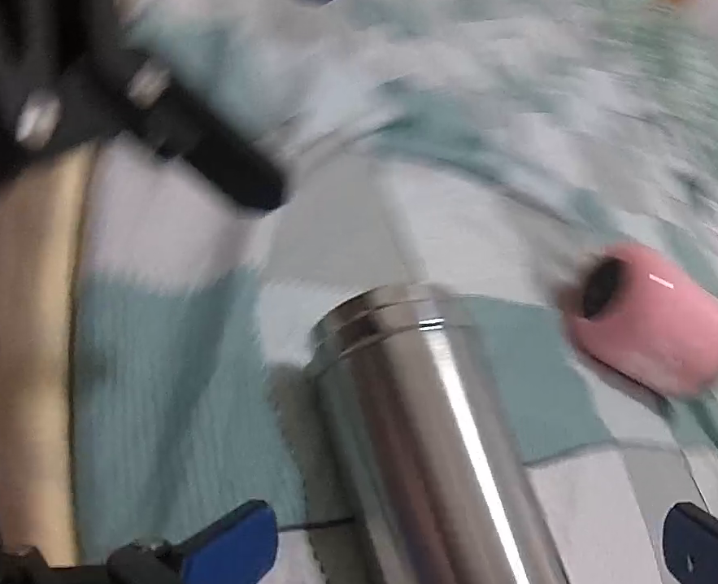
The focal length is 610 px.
Say which is nearer to the lens: the pink cup at pixel (649, 331) or the steel cup at pixel (437, 476). the steel cup
How far is pixel (338, 277) from me, looking through this camera, in centimetres? 28.6 cm
Between pixel (211, 84) and pixel (315, 474), which is nearer the lens? pixel (315, 474)
